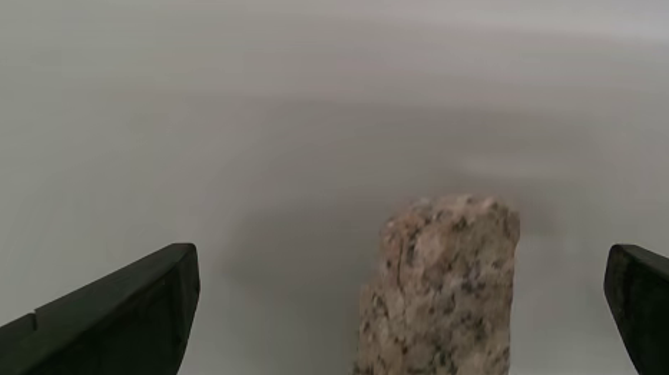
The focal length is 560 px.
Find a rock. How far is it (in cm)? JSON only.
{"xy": [430, 369], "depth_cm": 8.2}
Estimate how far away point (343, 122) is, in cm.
12.4
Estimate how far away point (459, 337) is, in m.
0.085
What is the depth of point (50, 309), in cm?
7.4
